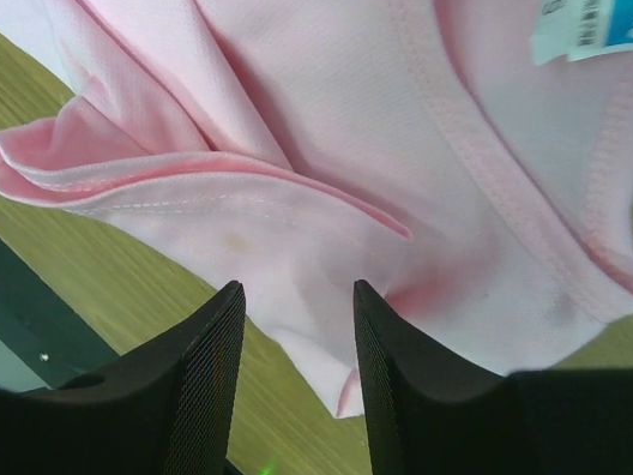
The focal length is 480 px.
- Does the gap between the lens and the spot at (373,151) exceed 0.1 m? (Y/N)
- Y
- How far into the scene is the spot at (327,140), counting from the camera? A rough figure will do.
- It's roughly 0.17 m from the lens.
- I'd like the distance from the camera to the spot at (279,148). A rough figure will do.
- 0.17 m.
